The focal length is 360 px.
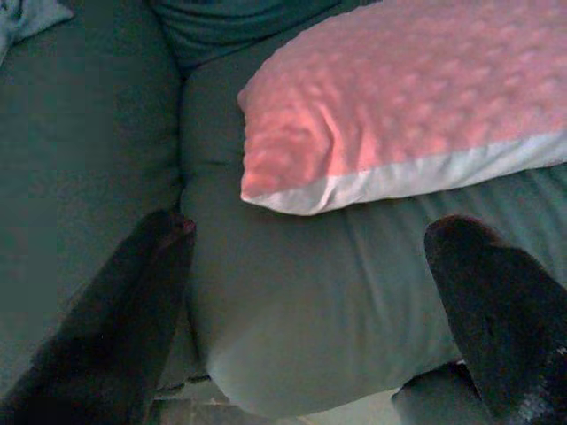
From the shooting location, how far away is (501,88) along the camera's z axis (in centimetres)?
23.0

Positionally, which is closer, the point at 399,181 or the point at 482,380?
the point at 482,380

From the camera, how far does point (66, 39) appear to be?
434 mm

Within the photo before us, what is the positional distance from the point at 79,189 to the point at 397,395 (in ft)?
1.069

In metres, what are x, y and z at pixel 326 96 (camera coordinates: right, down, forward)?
(0.027, -0.084, 0.257)

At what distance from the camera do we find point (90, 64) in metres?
0.414

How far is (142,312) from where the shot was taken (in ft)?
0.217

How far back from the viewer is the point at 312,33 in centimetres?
32.0

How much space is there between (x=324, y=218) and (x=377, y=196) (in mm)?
60

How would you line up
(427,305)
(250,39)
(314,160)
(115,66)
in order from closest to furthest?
1. (314,160)
2. (427,305)
3. (115,66)
4. (250,39)

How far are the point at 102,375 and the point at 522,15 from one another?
32.0 centimetres

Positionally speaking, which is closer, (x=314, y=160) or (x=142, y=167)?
(x=314, y=160)

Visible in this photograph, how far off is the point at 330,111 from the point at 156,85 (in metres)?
0.333

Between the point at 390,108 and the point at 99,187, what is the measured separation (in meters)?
0.254

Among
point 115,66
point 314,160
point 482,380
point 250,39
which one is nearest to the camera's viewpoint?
point 482,380

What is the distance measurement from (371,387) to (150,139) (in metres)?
0.349

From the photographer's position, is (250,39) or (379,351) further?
(250,39)

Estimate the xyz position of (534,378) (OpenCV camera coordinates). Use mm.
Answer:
(40, 27, 59)

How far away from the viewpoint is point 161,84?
1.645 ft

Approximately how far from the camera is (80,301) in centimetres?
6.3

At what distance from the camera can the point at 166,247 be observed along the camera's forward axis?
0.260 feet

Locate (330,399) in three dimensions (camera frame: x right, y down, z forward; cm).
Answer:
(3.7, 16.5, 31.6)

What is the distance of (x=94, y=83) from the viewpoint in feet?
1.294
